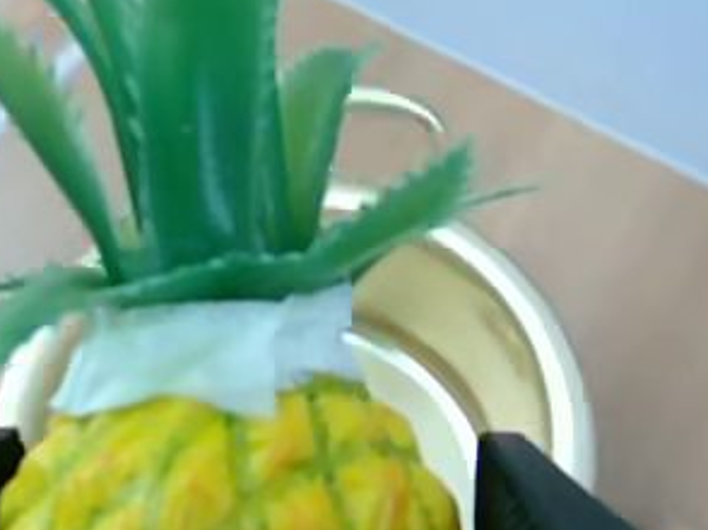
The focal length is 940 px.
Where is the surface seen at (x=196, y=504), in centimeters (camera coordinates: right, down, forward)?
(-1.6, 2.4, 9.5)

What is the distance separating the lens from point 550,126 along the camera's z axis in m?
0.405

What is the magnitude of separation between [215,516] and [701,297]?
30.5 centimetres

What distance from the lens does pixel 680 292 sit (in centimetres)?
36.2

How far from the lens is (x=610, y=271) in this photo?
0.367 metres

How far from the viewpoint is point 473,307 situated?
29.7cm

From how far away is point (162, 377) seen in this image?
0.109 meters

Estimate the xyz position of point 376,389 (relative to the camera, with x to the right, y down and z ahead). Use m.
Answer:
(0.008, 0.044, 0.335)

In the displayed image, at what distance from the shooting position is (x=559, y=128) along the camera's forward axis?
40.4 cm

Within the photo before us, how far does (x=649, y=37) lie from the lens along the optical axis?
349 mm

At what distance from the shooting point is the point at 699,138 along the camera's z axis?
372 mm

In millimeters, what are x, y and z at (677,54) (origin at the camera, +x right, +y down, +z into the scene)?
(121, -79, 347)

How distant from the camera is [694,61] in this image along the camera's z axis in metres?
0.345

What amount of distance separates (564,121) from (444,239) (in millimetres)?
146
